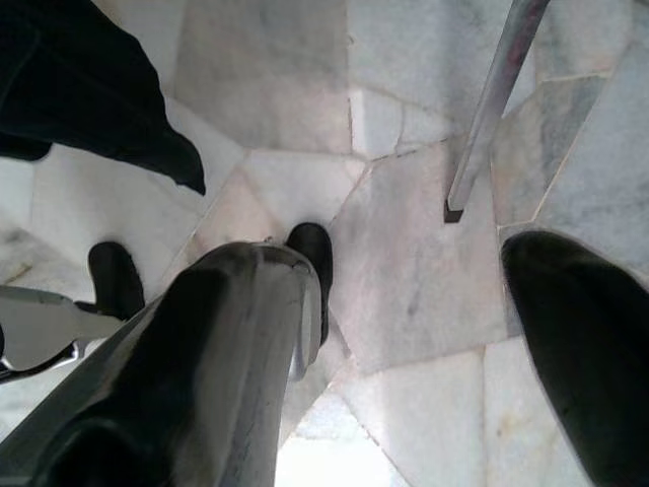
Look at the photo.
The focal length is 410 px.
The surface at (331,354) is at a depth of 0.638 metres.
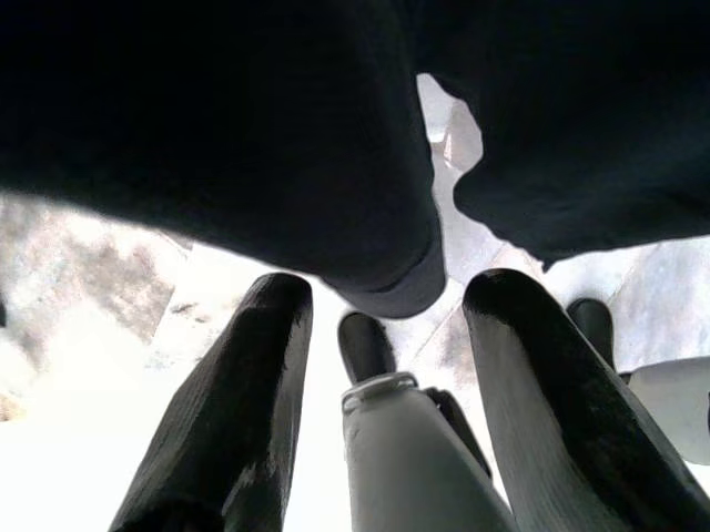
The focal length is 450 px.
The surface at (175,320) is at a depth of 0.668 metres.
